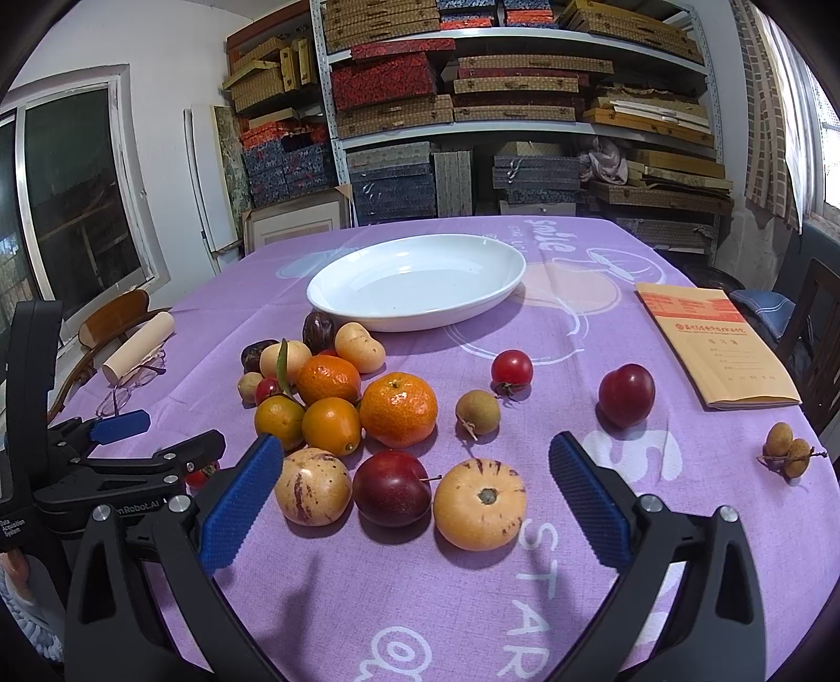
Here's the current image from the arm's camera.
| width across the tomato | 0.03m |
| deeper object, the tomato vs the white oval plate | the white oval plate |
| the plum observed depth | 0.16m |
